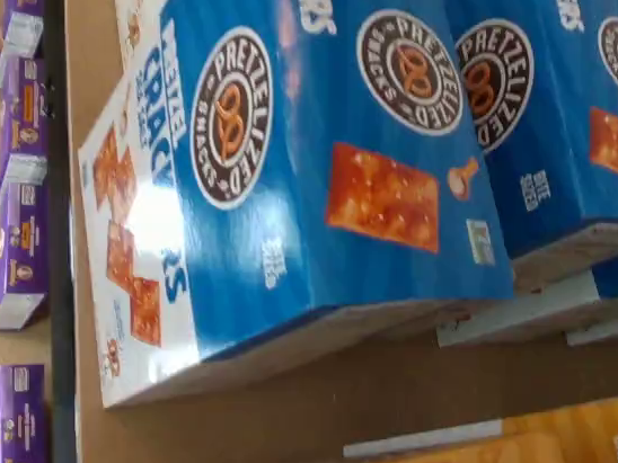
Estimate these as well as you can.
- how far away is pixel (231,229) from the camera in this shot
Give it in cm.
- 21.2 cm
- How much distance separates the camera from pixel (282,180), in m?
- 0.186 m
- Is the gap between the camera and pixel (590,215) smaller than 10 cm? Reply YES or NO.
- NO
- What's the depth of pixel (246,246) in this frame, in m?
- 0.203 m
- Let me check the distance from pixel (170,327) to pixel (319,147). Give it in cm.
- 10.8 cm
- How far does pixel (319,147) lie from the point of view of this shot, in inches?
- 7.2 in
